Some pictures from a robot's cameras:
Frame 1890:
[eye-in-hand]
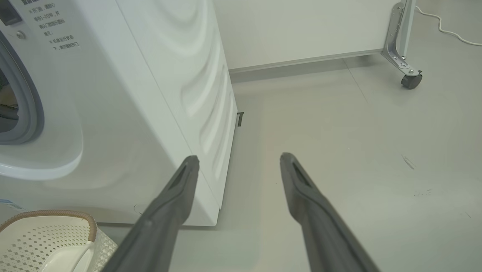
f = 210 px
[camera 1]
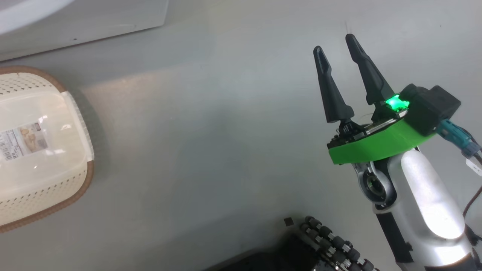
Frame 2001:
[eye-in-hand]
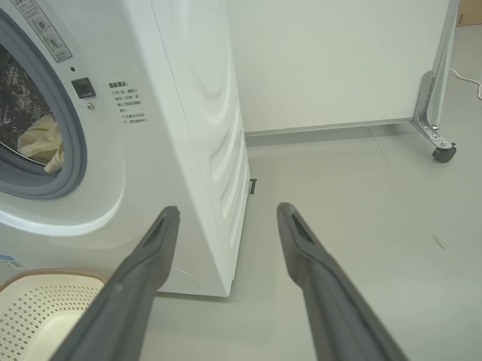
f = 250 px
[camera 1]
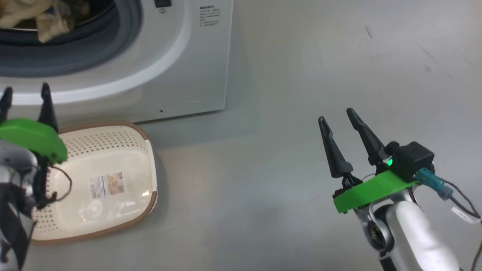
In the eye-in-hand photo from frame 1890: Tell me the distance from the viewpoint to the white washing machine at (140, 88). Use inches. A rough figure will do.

9

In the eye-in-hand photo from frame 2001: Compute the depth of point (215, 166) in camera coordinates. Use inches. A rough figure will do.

17

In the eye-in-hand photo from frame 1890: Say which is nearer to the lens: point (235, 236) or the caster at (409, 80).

point (235, 236)

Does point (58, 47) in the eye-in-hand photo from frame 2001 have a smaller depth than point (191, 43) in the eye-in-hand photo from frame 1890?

Yep.

